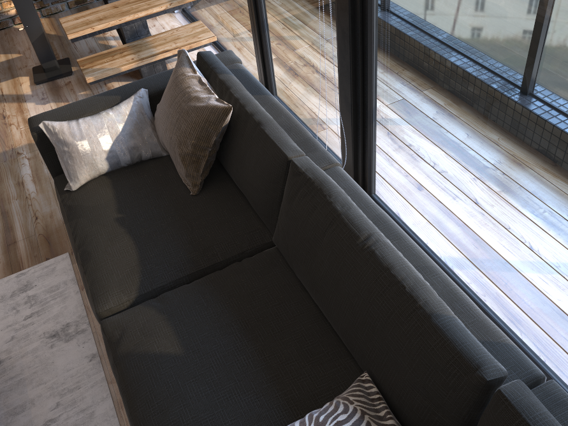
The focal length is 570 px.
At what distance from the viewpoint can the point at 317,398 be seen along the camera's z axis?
1.58m

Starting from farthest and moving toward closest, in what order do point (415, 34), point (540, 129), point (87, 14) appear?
point (87, 14) > point (415, 34) > point (540, 129)

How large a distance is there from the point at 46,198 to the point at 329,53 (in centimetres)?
165

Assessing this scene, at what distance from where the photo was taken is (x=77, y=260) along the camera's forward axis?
217cm

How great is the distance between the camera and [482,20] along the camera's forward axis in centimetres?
159

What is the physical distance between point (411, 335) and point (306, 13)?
1.69 m

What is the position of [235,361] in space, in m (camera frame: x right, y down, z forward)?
(-0.15, 0.45, 1.69)

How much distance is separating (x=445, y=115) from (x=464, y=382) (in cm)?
96

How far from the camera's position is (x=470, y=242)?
2.06 meters

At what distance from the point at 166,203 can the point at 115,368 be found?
2.38 feet

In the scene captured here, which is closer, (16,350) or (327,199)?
(327,199)

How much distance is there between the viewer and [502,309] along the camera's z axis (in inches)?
80.2

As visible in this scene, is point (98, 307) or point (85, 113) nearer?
point (98, 307)

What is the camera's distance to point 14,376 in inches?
85.5

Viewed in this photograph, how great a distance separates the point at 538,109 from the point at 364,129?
978 millimetres

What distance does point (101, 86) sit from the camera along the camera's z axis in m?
3.79

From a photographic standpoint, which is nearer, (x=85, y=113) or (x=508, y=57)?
(x=508, y=57)

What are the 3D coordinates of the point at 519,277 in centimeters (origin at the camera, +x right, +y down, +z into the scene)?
(78, 21, 187)

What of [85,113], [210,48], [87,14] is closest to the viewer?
[85,113]

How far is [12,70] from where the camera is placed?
4.11 metres

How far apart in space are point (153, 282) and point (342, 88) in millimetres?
1126

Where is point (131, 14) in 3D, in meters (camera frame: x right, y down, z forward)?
(-0.99, -1.28, 3.67)

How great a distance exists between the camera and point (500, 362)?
138 cm
